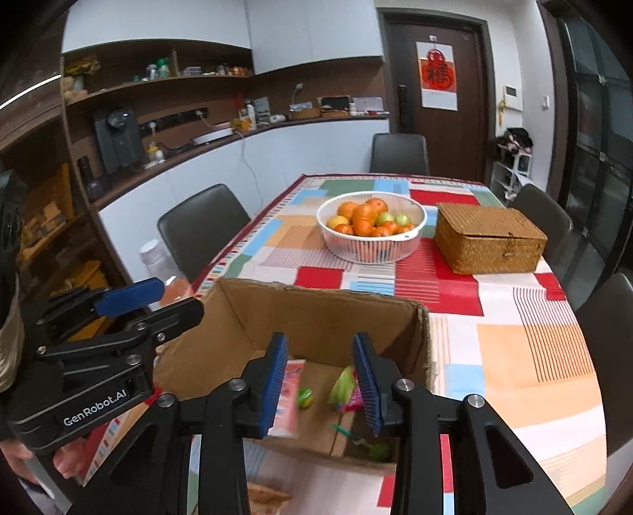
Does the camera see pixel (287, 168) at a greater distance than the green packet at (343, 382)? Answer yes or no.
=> Yes
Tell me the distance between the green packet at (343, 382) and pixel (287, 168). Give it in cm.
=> 201.0
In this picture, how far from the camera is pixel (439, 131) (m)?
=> 1.781
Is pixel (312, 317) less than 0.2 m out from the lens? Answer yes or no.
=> No
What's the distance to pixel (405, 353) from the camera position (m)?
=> 0.259
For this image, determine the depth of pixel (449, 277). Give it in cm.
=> 44.8
